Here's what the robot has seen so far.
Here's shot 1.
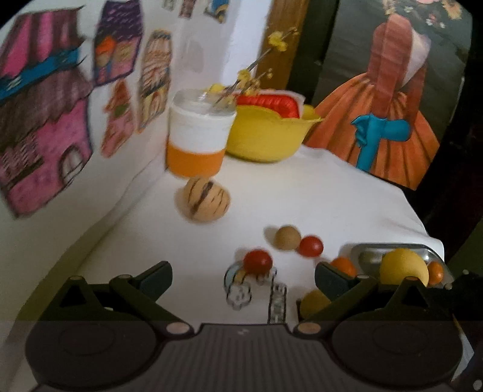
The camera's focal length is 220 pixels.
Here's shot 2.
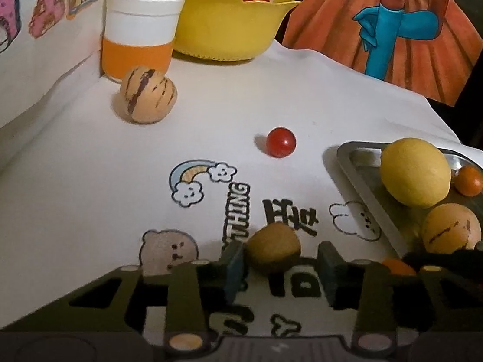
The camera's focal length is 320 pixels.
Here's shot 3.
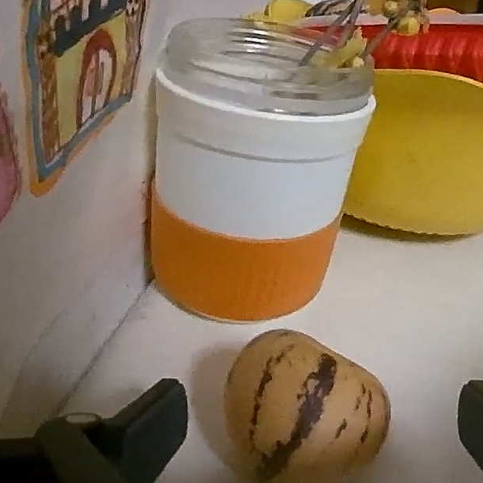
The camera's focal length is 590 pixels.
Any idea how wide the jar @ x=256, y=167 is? Around 7.5cm
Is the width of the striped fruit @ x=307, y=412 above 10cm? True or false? False
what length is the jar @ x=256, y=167 Around 12.1cm
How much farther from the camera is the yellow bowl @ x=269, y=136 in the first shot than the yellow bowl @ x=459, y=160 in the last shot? 5.4cm
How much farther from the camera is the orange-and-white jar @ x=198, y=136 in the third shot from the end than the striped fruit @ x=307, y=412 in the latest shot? 10.3cm
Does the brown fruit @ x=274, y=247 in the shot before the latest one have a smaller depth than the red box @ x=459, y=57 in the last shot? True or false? True
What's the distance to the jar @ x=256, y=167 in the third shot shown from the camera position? Around 19.4cm
